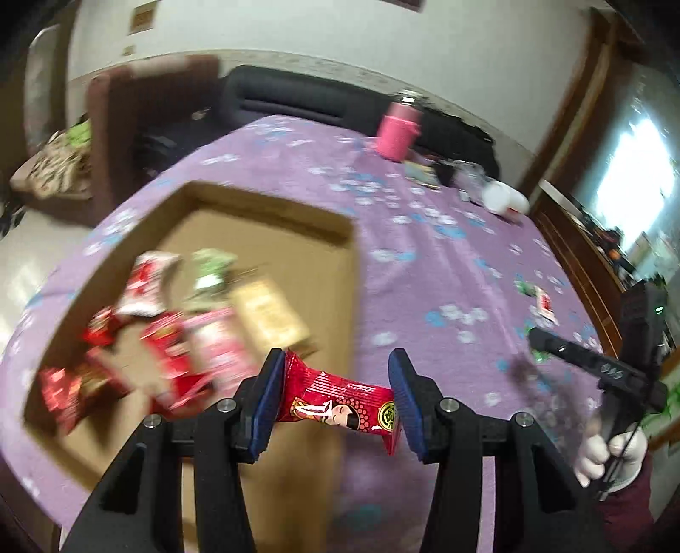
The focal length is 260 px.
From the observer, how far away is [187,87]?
3.107ft

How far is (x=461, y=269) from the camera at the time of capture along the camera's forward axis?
33.8 cm

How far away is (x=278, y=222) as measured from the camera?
276 mm

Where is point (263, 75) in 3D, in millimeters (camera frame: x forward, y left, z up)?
(1085, 423, 1203)

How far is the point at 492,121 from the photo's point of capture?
4.147ft

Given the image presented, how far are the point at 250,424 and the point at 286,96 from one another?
155.3cm

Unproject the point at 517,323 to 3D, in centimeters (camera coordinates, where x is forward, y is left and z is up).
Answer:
(30.3, -25.2, -5.1)

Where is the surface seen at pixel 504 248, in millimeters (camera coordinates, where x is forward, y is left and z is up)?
(444, -333, 77)

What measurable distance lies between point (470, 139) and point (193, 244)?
1.620m

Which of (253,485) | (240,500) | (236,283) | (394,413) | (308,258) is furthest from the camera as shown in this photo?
(308,258)

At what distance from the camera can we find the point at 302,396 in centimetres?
10.0

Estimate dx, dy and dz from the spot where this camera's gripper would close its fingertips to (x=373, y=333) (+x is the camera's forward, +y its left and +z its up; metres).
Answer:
(0.097, -0.031, -0.006)

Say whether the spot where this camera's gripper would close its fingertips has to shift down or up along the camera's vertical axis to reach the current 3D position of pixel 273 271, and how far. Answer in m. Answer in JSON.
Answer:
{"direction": "up", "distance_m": 0.049}

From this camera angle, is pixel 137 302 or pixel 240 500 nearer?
pixel 240 500

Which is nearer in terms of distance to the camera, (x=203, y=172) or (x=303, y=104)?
(x=203, y=172)

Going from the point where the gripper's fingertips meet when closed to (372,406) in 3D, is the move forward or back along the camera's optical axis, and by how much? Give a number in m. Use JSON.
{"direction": "back", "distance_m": 0.033}

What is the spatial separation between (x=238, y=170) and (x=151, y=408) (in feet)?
1.081

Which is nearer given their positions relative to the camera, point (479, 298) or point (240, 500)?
point (240, 500)

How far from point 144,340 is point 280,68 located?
5.771ft

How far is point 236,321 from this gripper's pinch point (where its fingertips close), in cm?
9.2

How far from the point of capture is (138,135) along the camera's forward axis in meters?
0.807

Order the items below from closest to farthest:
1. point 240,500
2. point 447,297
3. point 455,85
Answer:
point 240,500, point 447,297, point 455,85

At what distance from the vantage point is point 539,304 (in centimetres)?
35.1

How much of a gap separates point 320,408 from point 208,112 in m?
1.641

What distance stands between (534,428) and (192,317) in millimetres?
206

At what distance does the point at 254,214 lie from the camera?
0.890 feet

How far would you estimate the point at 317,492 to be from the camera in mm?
115
